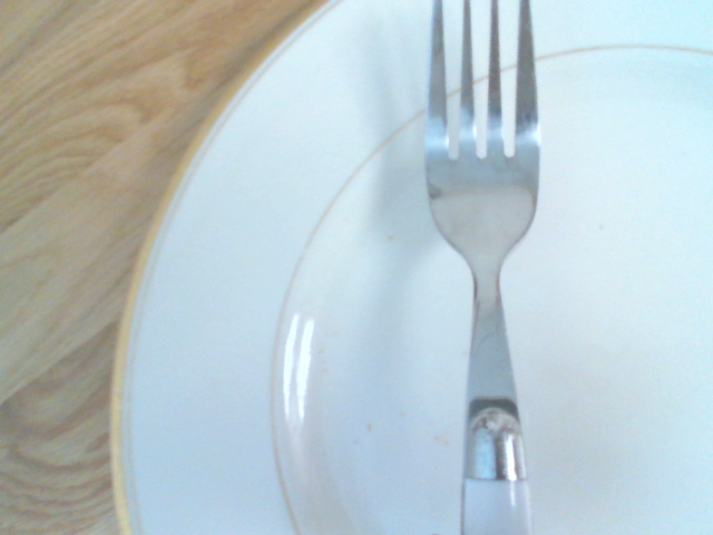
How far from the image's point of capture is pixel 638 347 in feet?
0.587

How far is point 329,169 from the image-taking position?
0.609ft

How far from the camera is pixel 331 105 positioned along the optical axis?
184mm

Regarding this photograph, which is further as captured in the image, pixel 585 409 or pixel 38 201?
pixel 38 201

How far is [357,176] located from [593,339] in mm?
77

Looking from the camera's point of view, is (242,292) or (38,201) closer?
(242,292)

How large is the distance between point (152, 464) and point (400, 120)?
11.3cm

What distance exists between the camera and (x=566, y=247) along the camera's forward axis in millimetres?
185

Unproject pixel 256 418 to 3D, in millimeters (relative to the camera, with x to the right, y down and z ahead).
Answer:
(-27, 41, 179)

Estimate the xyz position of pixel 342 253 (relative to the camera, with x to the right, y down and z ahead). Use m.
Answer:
(-0.004, -0.002, 0.189)

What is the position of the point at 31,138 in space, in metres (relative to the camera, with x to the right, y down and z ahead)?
(-0.109, -0.041, 0.228)

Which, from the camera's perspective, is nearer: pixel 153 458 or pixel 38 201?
pixel 153 458

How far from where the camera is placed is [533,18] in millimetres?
180

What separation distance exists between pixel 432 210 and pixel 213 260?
0.201 feet

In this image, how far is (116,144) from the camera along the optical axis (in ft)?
0.721

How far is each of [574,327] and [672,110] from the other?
63 mm

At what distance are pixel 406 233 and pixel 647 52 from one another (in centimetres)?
7.8

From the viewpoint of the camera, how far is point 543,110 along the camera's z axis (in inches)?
7.38

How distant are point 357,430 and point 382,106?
3.52 inches

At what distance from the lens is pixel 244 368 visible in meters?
0.182

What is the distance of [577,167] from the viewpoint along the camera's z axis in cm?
18.7
